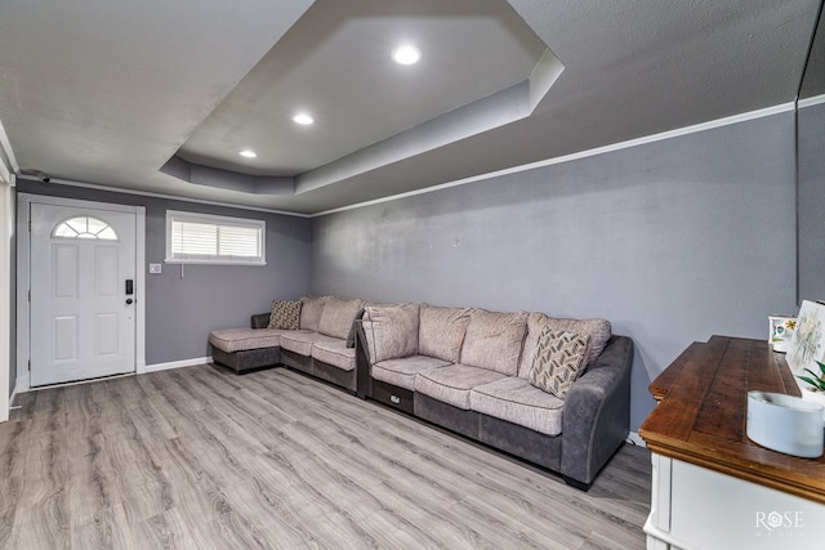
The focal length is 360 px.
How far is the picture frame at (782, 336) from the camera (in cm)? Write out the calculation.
Opposite edges: (782, 316), (783, 352)
True size ≈ 20.3 cm
Size in pixels = √((783 − 782)² + (352 − 316)²) = 36 px
Distance = focal length × true size ÷ size in pixels = 360 × 20.3 ÷ 36 = 203.0 cm
